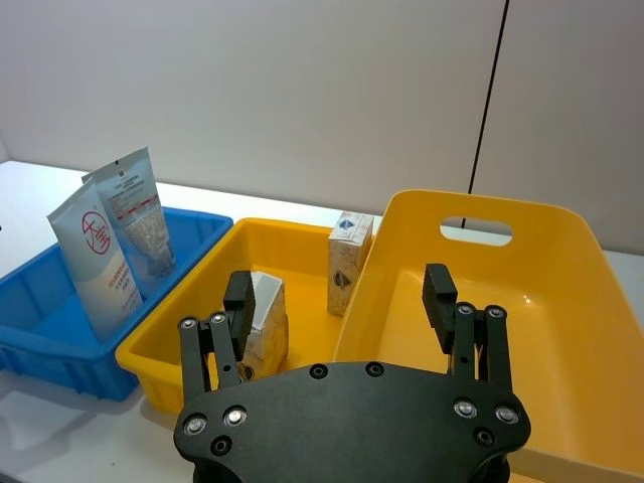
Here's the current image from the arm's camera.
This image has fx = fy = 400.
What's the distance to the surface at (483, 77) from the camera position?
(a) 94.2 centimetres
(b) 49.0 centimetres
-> b
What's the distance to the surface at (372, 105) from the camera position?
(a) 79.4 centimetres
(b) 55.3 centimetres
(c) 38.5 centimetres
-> b
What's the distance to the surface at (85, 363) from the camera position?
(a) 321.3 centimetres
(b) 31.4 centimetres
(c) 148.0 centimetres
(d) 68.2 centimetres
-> b
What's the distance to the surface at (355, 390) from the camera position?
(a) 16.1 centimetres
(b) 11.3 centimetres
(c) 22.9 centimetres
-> b
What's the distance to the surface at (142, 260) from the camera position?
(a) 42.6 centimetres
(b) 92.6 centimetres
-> a
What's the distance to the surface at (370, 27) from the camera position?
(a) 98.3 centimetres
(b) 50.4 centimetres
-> b
